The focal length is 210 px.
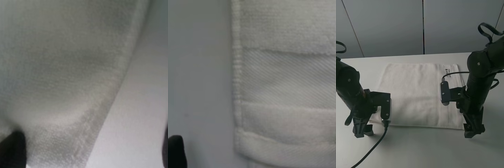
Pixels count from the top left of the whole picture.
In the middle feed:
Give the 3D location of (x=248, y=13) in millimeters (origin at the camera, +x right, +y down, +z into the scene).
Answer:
(-2, -34, 104)

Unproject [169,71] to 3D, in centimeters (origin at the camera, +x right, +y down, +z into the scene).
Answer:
(-4.7, -0.7, 12.4)

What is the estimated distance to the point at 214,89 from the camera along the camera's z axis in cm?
12.2

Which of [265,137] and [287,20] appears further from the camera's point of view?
[265,137]

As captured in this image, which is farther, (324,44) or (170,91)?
(170,91)

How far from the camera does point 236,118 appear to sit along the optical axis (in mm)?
125

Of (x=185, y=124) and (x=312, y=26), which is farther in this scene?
(x=185, y=124)

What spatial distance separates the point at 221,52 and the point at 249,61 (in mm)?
16

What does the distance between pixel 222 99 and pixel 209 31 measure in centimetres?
3.8

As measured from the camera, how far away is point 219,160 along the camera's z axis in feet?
0.455

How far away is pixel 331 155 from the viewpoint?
12.0 cm

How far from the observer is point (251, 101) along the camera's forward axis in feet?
0.392

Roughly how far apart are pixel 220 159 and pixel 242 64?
2.58 inches

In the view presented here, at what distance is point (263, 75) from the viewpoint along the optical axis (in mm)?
113

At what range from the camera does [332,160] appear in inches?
4.75

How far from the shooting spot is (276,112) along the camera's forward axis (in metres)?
0.119

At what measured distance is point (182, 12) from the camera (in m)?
0.110

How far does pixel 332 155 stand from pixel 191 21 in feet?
0.346

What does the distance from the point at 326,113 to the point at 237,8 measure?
71 millimetres

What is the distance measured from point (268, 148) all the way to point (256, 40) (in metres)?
0.063

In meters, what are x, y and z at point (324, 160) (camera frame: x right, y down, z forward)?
(0.041, 0.044, 0.122)
